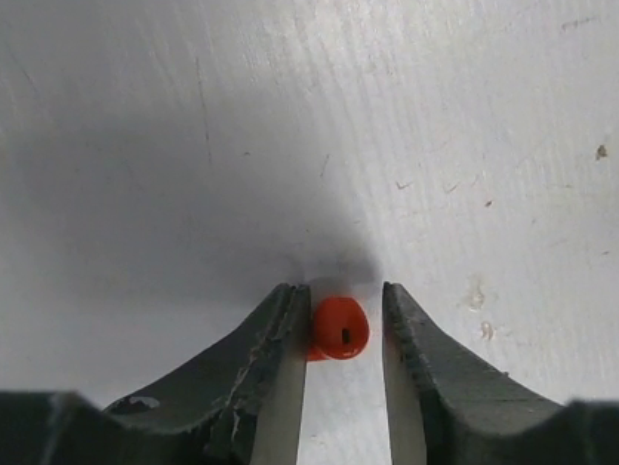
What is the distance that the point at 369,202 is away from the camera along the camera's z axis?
0.485 feet

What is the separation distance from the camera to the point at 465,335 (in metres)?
0.169

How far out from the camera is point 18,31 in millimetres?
120

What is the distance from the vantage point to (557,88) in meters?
0.146

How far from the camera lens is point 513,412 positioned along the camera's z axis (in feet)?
0.223

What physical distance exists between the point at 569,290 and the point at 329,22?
0.106 m

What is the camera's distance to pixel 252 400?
7.7 centimetres

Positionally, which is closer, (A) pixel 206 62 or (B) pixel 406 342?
(B) pixel 406 342

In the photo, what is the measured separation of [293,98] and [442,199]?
0.156ft

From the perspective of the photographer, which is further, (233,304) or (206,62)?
(233,304)

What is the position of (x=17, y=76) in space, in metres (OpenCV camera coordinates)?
(-0.061, -0.032, 0.123)

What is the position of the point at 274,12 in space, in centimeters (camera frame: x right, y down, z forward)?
(-0.8, -4.8, 12.7)

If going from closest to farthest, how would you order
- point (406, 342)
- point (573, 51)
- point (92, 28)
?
point (406, 342), point (92, 28), point (573, 51)

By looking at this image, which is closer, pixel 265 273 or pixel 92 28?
pixel 92 28

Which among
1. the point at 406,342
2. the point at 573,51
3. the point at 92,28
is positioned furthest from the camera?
the point at 573,51

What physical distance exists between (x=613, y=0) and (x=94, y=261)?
14.3 cm

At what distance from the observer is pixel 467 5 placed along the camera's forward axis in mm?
134

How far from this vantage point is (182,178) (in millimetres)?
137

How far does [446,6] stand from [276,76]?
0.043m

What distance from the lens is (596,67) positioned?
14.6 cm

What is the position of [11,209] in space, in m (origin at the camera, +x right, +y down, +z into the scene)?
(-0.066, -0.005, 0.132)

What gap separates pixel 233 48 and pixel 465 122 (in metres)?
0.060

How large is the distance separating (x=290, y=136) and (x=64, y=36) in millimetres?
52
